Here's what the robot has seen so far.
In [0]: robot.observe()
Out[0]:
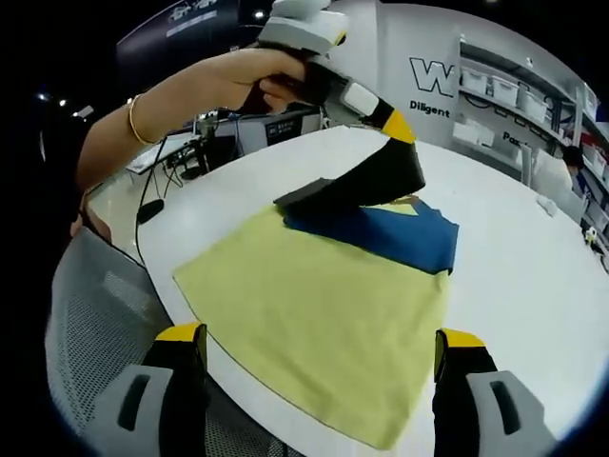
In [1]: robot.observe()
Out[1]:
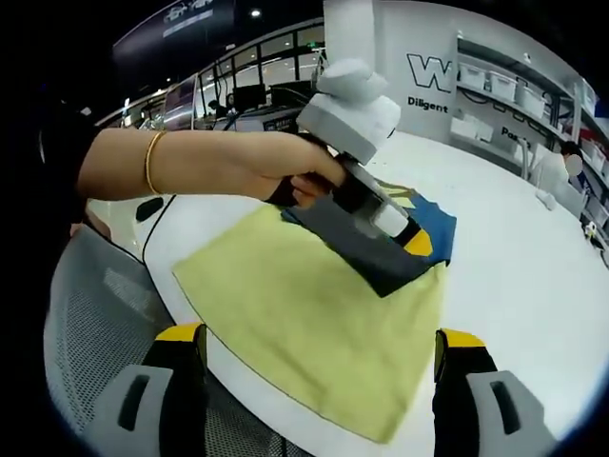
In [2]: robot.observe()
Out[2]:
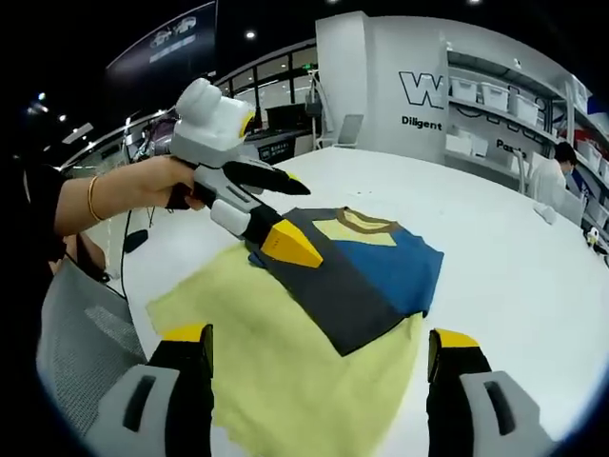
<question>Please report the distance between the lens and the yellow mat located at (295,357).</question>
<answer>190 mm or so.</answer>
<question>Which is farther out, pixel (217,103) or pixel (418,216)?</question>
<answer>Pixel (418,216) sits farther back.</answer>
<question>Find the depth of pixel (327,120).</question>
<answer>About 2247 mm from the camera.</answer>
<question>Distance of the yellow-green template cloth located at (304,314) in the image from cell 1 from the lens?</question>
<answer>The camera is 212 mm from the yellow-green template cloth located at (304,314) in the image from cell 1.</answer>
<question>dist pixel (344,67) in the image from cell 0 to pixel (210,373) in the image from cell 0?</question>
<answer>I'd say 2835 mm.</answer>
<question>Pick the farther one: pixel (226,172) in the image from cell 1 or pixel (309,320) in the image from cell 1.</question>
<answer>Pixel (309,320) in the image from cell 1 is deeper.</answer>
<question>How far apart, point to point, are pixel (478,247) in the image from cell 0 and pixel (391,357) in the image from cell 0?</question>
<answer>It's about 271 mm.</answer>
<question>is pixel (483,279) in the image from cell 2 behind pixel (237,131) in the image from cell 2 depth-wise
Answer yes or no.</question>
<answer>Yes.</answer>
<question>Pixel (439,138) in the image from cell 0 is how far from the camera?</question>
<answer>I'd say 1951 mm.</answer>
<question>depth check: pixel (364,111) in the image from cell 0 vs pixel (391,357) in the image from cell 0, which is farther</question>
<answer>Pixel (391,357) in the image from cell 0 is deeper.</answer>
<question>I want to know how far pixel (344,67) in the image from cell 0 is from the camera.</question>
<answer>Pixel (344,67) in the image from cell 0 sits about 1792 mm away.</answer>
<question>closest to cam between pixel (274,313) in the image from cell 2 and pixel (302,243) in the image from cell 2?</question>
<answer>Pretty sure it's pixel (302,243) in the image from cell 2.</answer>
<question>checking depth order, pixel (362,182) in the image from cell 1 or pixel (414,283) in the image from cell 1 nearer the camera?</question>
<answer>That would be pixel (362,182) in the image from cell 1.</answer>
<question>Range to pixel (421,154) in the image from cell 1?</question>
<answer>It's roughly 620 mm from the lens.</answer>
